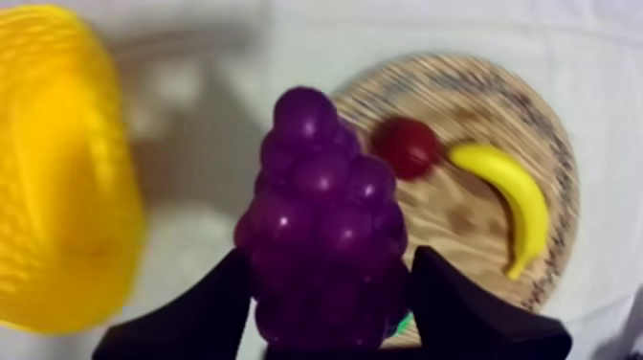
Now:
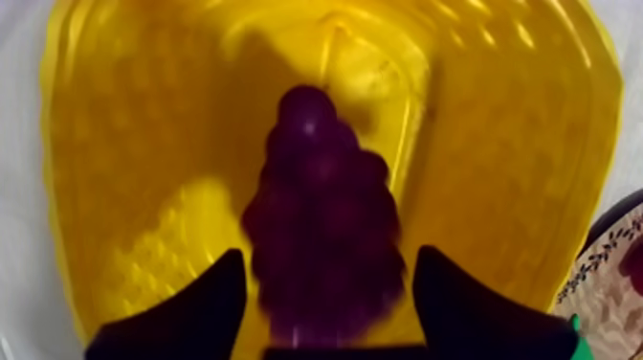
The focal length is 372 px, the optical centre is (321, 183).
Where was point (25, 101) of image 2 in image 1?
out of view
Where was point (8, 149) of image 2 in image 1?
out of view
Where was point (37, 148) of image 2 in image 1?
out of view
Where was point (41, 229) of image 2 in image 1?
out of view
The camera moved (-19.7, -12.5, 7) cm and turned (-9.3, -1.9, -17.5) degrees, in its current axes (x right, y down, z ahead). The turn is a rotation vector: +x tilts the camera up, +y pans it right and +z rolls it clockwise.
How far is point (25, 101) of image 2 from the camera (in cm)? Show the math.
Same point in image 1: out of view, so can't triangulate
Estimated depth ≈ 20.0 cm
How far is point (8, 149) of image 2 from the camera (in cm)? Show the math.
Same point in image 1: out of view, so can't triangulate
Estimated depth ≈ 21.3 cm
